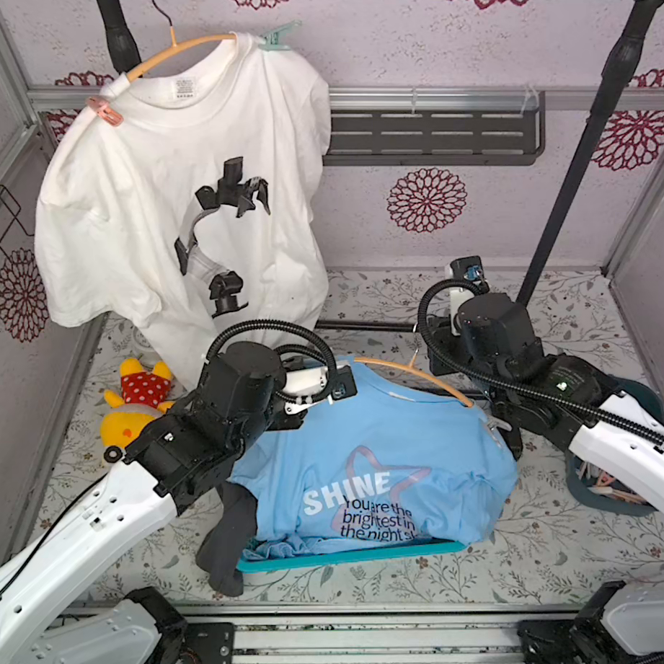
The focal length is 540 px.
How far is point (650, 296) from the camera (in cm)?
124.8
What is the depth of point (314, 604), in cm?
80.2
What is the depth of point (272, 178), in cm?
80.7
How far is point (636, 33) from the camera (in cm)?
57.3
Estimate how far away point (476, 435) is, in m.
0.790
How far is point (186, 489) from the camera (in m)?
0.502
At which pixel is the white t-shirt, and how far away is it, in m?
(179, 211), 0.737 m
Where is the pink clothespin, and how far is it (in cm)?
(107, 113), 58.1 cm
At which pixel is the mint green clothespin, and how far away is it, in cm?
(272, 42), 68.3 cm
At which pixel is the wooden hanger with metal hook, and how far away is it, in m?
(177, 46), 0.612 m
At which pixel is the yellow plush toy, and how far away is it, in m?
(140, 391), 0.958 m
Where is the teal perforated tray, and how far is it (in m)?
(305, 559), 0.767 m
